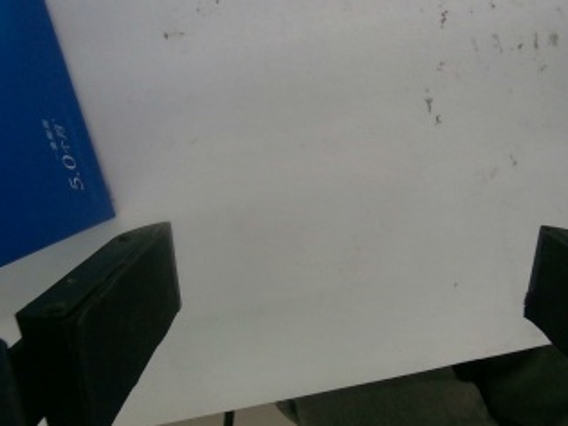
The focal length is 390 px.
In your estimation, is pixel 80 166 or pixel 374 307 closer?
pixel 80 166

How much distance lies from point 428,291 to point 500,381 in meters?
0.26

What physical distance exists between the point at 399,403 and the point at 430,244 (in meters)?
0.16

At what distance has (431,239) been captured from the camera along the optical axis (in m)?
0.23

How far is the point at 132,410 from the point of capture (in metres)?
0.25

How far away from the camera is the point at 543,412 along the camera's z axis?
35.9 centimetres

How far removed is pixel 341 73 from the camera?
0.21 m

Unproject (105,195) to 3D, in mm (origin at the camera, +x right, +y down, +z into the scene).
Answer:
(-96, -9, 219)

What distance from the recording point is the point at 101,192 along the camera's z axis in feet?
0.71

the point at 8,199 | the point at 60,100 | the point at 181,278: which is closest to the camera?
the point at 8,199

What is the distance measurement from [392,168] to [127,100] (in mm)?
150

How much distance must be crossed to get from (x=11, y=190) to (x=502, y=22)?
0.799 feet

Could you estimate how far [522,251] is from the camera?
0.23 m

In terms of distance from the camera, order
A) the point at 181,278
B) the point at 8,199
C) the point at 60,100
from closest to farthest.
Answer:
the point at 8,199 < the point at 60,100 < the point at 181,278

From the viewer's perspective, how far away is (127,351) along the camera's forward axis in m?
0.07

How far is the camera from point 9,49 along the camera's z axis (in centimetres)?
16.8

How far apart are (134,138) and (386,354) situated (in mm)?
197

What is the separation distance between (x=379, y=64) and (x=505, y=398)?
14.69 inches

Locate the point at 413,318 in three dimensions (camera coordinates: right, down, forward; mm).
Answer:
(81, 65, 237)

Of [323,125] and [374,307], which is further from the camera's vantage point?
[374,307]

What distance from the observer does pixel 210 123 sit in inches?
8.54

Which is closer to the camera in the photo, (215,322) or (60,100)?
(60,100)

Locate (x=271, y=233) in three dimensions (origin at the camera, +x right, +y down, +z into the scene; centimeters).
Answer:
(-0.7, 1.2, 22.8)
